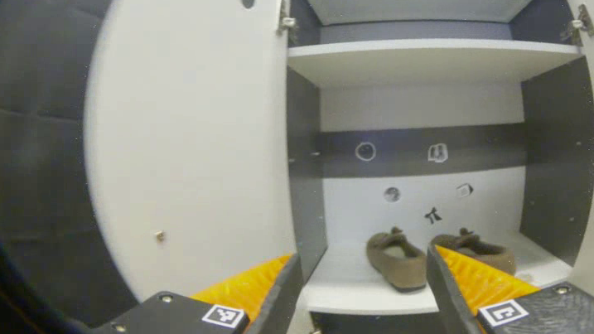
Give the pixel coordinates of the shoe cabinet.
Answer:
(423, 67)

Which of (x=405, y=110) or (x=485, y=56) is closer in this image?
(x=485, y=56)

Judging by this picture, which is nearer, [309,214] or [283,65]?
[283,65]

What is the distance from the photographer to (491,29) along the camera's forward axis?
42.7 centimetres

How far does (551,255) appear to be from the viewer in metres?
0.32

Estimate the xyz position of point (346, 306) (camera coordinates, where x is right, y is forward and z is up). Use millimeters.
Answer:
(62, 372, -261)

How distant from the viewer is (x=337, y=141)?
0.56 meters

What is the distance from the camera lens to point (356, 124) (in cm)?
54.4

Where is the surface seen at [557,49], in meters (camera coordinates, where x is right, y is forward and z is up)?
(0.381, 0.207, 0.181)

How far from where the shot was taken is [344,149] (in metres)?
0.56

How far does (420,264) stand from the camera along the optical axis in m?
0.39

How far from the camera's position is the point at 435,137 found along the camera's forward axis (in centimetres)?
51.0

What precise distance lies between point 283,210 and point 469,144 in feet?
1.43

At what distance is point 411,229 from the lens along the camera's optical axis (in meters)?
0.56

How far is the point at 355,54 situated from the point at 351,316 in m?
0.46

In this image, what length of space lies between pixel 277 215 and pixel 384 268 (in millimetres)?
241

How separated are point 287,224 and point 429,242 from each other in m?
0.39
